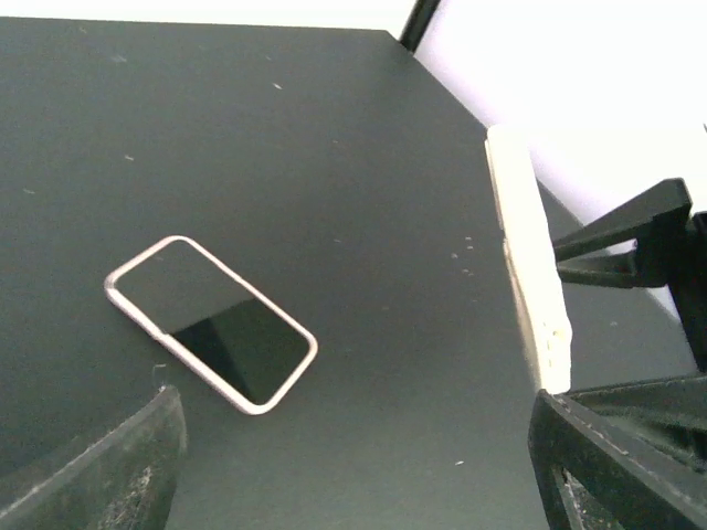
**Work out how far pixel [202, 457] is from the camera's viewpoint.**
0.276 m

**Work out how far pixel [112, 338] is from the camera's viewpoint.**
0.299 m

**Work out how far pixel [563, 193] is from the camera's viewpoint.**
0.698 m

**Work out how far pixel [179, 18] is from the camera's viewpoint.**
0.556 m

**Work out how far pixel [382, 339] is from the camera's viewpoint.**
0.380 m

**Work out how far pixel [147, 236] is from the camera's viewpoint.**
0.356 m

